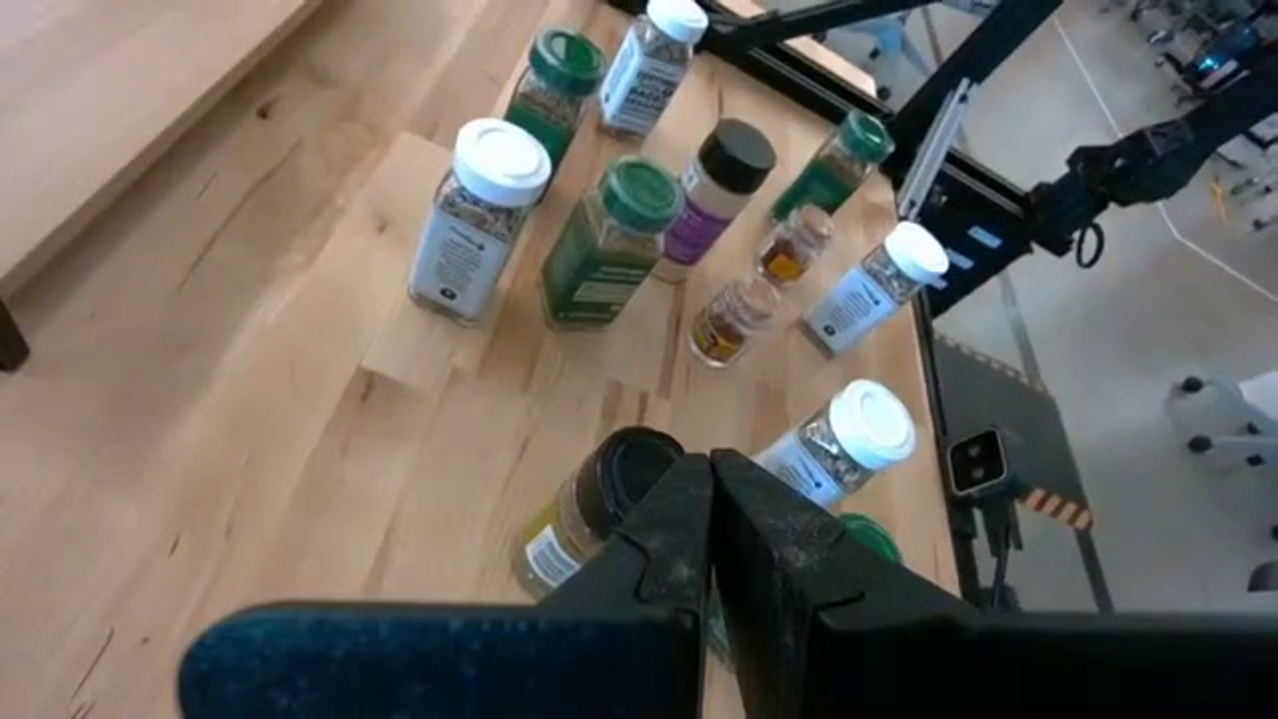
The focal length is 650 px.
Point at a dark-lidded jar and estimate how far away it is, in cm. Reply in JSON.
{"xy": [606, 252], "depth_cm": 34.2}
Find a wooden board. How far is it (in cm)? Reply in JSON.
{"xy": [116, 70], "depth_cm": 30.2}
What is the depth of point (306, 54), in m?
0.422
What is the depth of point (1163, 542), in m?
2.284
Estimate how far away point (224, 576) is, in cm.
25.8
